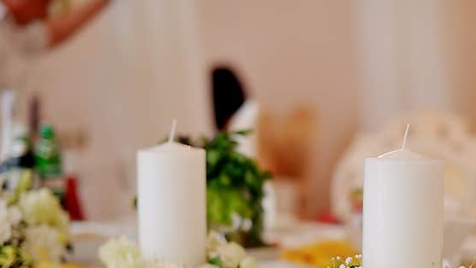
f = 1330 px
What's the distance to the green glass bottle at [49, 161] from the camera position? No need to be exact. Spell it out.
two hundred twenty-six centimetres
